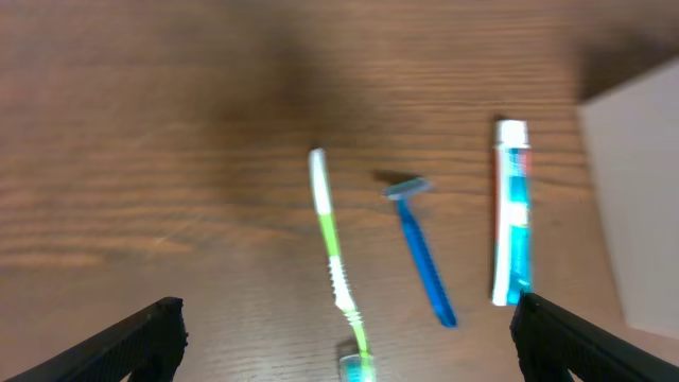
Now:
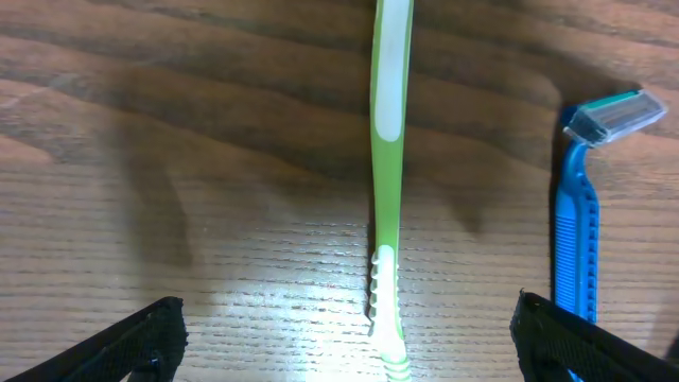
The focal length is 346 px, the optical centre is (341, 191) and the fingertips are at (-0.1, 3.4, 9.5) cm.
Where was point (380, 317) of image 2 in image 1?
[337, 290]
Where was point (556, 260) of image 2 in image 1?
[413, 255]
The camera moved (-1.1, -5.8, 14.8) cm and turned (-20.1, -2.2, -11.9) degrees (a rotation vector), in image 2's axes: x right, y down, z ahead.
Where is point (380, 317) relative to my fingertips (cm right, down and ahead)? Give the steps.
Match in image 1: (337, 290)
Lens distortion: small
Without the rotation = (337, 290) rotated by (20.1, 2.2, 11.9) degrees = (343, 165)
Parallax in y = 165 - 317 = -152 px
Pixels from centre = 165 - 191 = -26 px
Depth = (focal length * move down - pixels from centre * move ahead) / parallax = (346 * (-5.8) - (-26) * 14.8) / (-152) = (-2006.8 - (-384.8)) / (-152) = -1622 / (-152) = 10.7 cm
Right of the camera = (x - centre x) * depth / focal length = (380 - 341) * 10.7 / 346 = 1.2 cm
Down from the camera = (y - centre y) * depth / focal length = (317 - 191) * 10.7 / 346 = 3.9 cm
Offset = (right, down, depth) - fingertips = (1.2, 3.9, 10.7) - (-0.1, 3.4, 9.5) = (1.3, 0.5, 1.2) cm
Would closing now pinch that exact spot? maybe
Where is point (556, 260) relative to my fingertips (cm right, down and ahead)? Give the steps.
Match in image 1: (413, 255)
Lens distortion: small
Without the rotation = (413, 255) rotated by (20.1, 2.2, 11.9) degrees = (424, 148)
Parallax in x = 424 - 556 = -132 px
Pixels from centre = 424 - 341 = 83 px
Depth = (focal length * move right - pixels from centre * move ahead) / parallax = (346 * (-1.1) - 83 * 14.8) / (-132) = (-380.6 - 1228.4) / (-132) = -1609 / (-132) = 12.2 cm
Right of the camera = (x - centre x) * depth / focal length = (556 - 341) * 12.2 / 346 = 7.6 cm
Down from the camera = (y - centre y) * depth / focal length = (260 - 191) * 12.2 / 346 = 2.4 cm
Offset = (right, down, depth) - fingertips = (7.6, 2.4, 12.2) - (-0.1, 3.4, 9.5) = (7.7, -1.0, 2.7) cm
Would closing now pinch that exact spot? no
